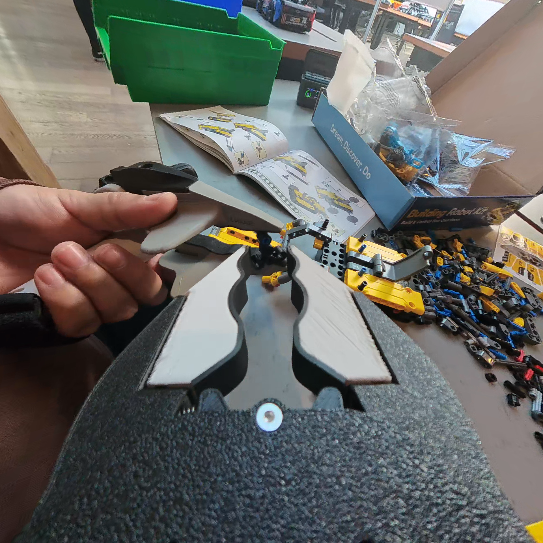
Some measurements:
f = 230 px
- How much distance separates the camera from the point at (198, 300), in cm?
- Its depth is about 9.2 cm.
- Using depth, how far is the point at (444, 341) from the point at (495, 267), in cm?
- Looks like 16.1 cm.
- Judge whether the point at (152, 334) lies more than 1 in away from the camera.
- Yes
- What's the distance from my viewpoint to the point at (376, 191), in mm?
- Looks like 325 mm.
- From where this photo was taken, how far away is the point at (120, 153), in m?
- About 1.413 m.
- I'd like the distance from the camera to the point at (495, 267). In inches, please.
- Depth: 11.8 in.
